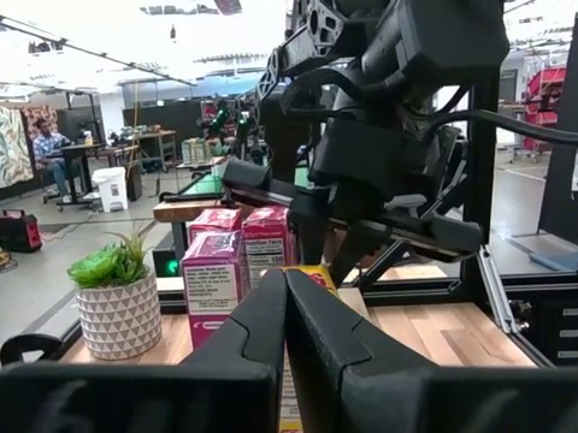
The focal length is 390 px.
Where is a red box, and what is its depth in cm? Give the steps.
Pixel: (218, 220)
Endpoints: (189, 228), (239, 215)
Apparent size = sqrt((239 - 189)^2 + (228 - 215)^2) = 52 px
Actual size: about 5.3 cm
Distance from the camera = focal length * actual size / apparent size = 390 * 5.3 / 52 = 39.8 cm
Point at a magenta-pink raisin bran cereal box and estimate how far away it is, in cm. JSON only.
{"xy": [216, 276], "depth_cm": 28.5}
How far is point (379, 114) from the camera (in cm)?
28.1
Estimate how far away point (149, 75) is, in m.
5.337
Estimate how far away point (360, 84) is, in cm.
28.0
